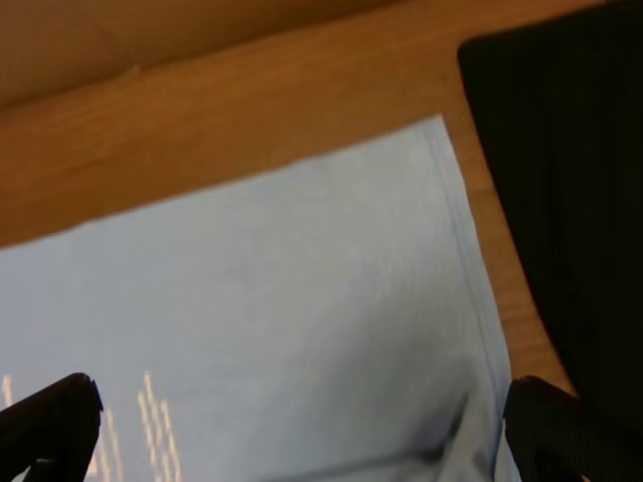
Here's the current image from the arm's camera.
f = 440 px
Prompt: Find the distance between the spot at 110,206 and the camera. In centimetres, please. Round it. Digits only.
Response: 36

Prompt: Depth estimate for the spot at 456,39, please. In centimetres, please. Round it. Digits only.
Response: 35

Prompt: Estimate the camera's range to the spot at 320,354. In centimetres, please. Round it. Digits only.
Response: 32

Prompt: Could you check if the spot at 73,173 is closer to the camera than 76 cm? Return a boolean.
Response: True

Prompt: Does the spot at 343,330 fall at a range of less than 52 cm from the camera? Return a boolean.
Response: True

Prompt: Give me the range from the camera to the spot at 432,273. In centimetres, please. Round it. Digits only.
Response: 32

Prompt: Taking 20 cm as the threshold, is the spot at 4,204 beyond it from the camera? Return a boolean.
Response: True

